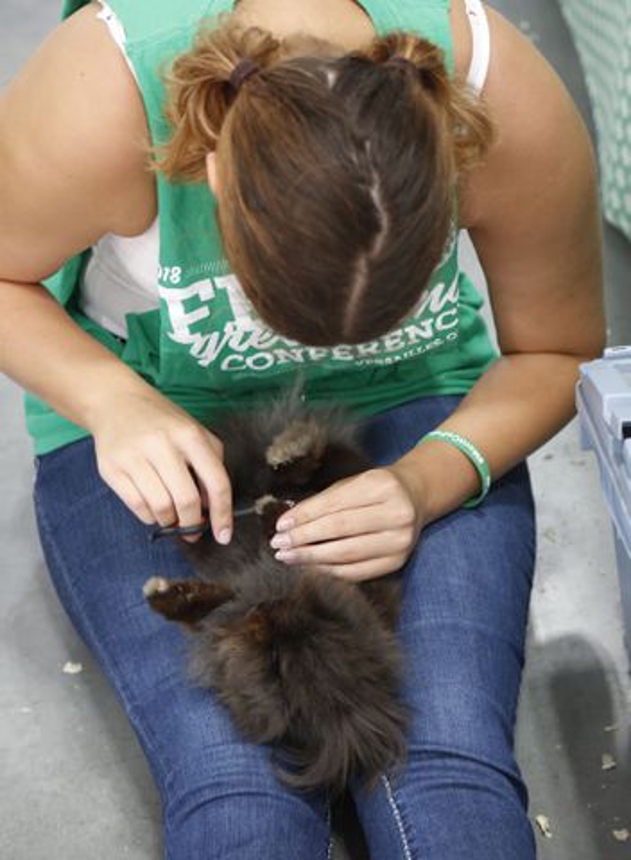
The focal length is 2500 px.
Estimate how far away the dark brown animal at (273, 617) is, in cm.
188.0
